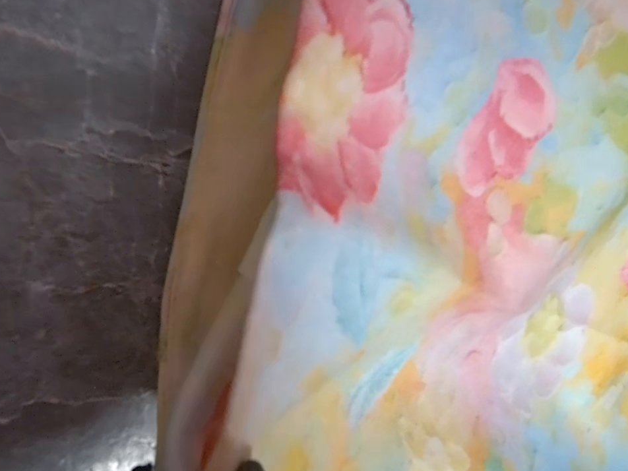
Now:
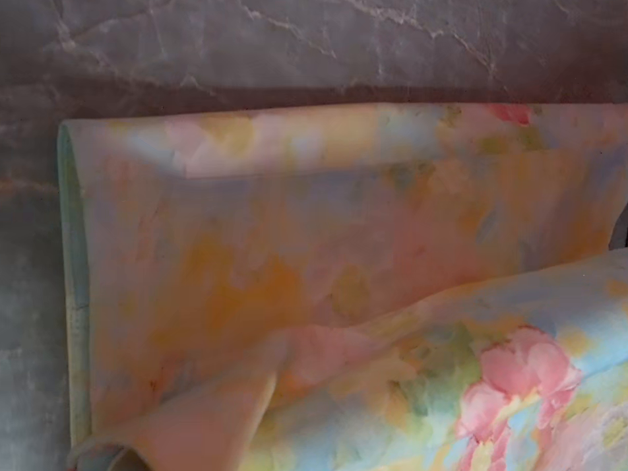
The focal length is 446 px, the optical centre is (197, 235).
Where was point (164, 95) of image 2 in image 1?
out of view
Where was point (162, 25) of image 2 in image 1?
out of view
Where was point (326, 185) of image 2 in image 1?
out of view
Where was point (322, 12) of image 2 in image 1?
out of view
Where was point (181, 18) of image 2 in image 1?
out of view
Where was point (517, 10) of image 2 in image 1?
out of view
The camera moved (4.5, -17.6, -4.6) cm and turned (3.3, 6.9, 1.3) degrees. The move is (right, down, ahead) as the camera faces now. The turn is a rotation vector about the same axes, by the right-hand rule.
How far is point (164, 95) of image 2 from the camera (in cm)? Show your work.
Same point in image 1: out of view, so can't triangulate
Depth: about 17.0 cm
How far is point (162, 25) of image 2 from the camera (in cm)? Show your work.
Same point in image 1: out of view, so can't triangulate
Depth: about 16.8 cm
